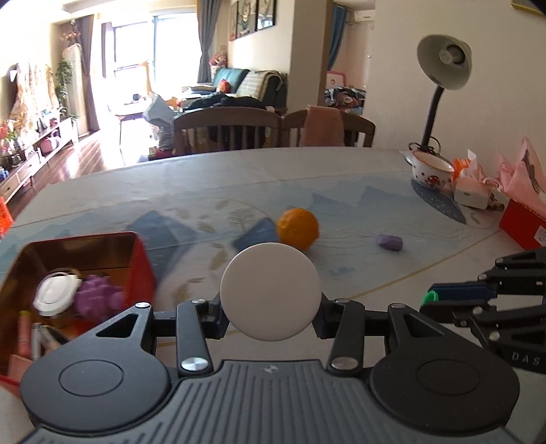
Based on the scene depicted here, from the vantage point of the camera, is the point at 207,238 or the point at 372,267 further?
the point at 207,238

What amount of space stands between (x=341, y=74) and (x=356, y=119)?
4.726 metres

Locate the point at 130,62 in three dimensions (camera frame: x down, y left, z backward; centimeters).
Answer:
(-305.6, 259.6, -349.3)

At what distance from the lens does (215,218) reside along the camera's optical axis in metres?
0.389

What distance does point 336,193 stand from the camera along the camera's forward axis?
472 millimetres

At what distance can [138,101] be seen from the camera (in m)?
3.125

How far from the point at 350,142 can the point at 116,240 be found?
1141 millimetres

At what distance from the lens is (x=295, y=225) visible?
12.16 inches

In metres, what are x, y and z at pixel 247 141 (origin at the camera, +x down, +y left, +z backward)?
(-0.373, 0.097, -1.077)

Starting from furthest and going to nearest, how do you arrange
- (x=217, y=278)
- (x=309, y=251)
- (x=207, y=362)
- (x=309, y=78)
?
(x=309, y=78) > (x=309, y=251) > (x=217, y=278) > (x=207, y=362)

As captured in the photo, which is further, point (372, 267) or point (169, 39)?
point (169, 39)

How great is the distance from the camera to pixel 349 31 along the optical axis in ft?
13.051

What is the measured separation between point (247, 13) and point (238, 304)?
3.582 metres

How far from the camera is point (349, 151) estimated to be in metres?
0.678

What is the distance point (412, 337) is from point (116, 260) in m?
0.304

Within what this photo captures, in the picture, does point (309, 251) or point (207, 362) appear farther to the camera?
point (309, 251)

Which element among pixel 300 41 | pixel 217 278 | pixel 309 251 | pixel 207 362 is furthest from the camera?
pixel 300 41

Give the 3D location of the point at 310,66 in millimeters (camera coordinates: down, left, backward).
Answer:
(-1364, -342, -1853)

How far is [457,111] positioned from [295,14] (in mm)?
1639

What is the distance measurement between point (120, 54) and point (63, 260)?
515.5cm

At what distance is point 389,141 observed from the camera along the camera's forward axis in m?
1.053

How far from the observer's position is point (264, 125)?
3.296ft

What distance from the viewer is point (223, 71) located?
3437mm
